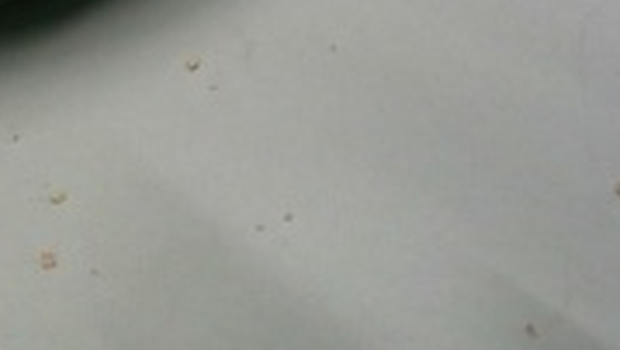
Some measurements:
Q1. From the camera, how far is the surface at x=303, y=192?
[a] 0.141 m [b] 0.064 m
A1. a

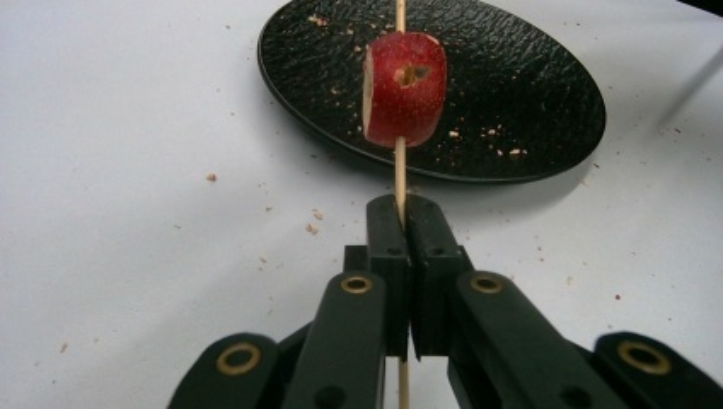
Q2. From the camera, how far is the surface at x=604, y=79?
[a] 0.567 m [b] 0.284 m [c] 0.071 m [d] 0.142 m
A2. b

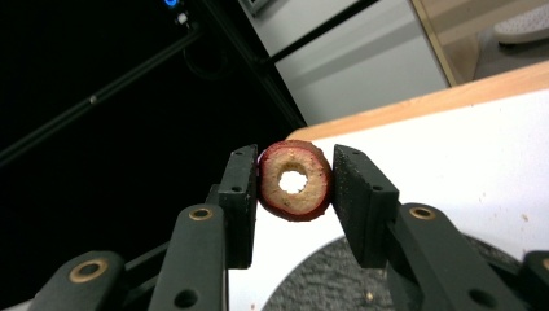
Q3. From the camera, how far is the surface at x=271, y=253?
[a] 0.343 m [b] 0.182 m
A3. a

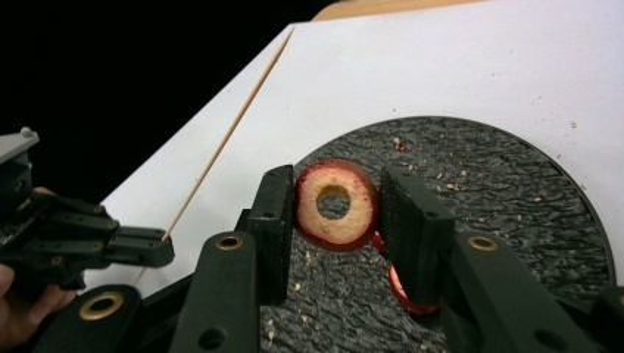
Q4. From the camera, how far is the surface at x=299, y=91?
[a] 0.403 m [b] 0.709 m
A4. a

